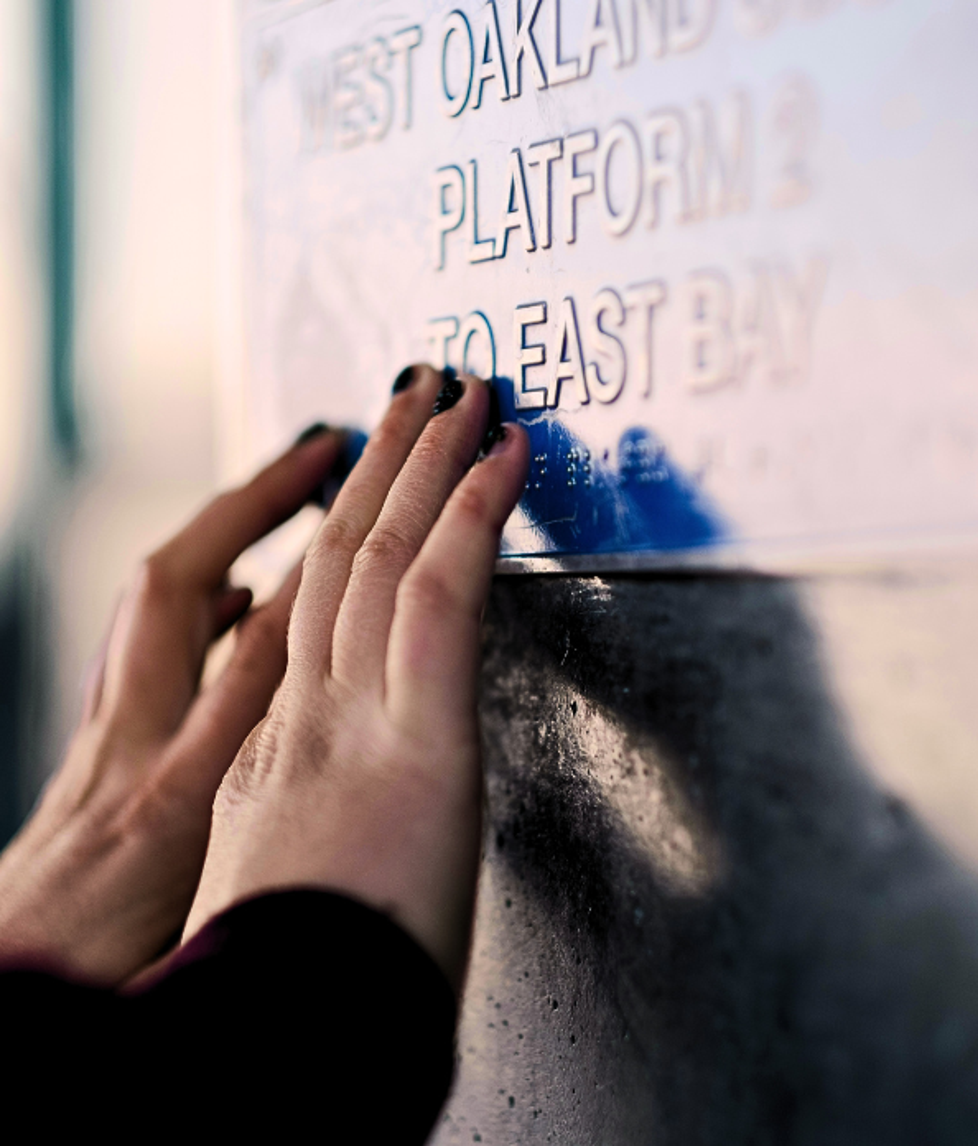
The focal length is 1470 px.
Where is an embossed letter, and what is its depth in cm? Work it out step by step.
Pixel: (667, 163)
Edges: (656, 226), (667, 112)
Apparent size = sqrt((667 - 656)**2 + (226 - 112)**2) = 115 px
Actual size ~ 2.8 cm
Depth = focal length * actual size / apparent size = 1470 * 2.8 / 115 = 35.8 cm
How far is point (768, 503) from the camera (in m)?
0.341
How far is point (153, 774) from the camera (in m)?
0.466
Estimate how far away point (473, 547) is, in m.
0.369
